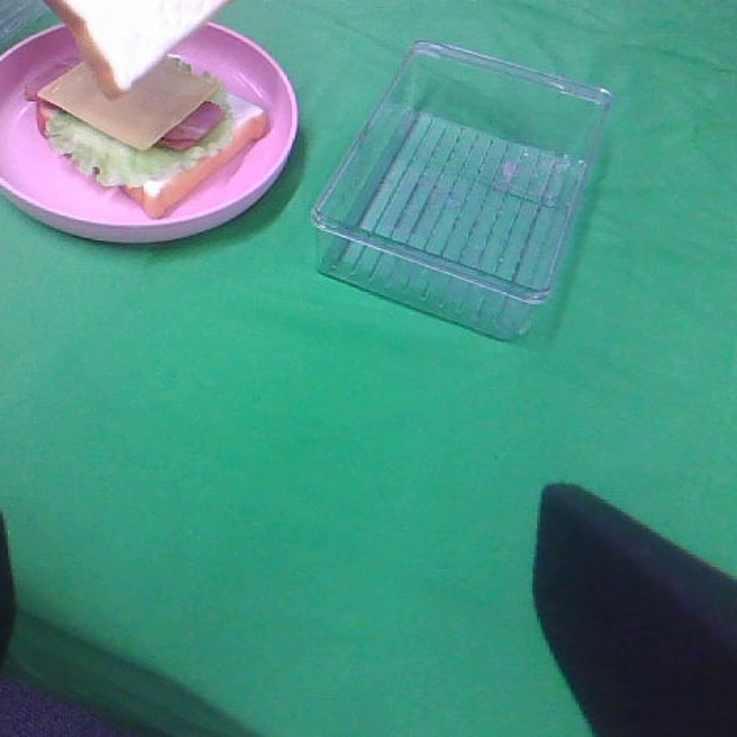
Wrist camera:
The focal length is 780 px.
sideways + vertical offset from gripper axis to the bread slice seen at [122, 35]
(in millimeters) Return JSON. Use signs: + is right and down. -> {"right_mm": -64, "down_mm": -77}
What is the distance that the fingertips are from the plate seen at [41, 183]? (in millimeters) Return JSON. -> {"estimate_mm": 408}
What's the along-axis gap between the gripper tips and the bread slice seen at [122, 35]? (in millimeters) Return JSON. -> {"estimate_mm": 329}
